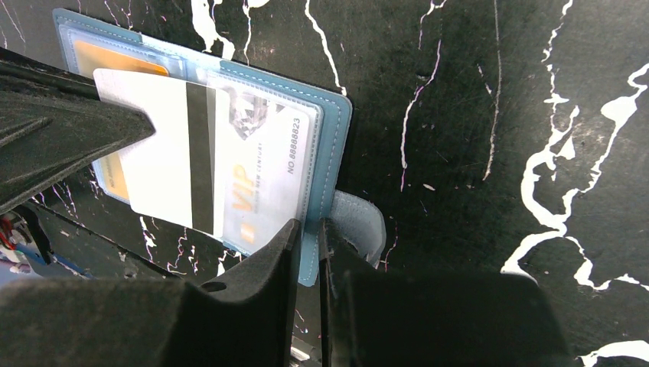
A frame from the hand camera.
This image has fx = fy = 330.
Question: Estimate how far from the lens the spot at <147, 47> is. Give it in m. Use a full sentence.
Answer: Relative to the camera, the spot at <147, 47> sits at a depth of 0.146 metres.

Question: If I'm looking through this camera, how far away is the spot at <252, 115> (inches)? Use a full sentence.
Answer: Measured from the camera, the spot at <252, 115> is 5.3 inches away.

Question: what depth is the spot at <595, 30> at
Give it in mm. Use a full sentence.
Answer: The estimated depth of the spot at <595, 30> from the camera is 84 millimetres.

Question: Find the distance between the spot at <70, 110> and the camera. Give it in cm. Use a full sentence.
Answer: From where the picture was taken, the spot at <70, 110> is about 12.8 centimetres away.

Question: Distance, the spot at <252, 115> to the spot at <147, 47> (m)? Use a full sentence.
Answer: The Euclidean distance from the spot at <252, 115> to the spot at <147, 47> measures 0.059 metres.

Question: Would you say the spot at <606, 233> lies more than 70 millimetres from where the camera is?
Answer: yes

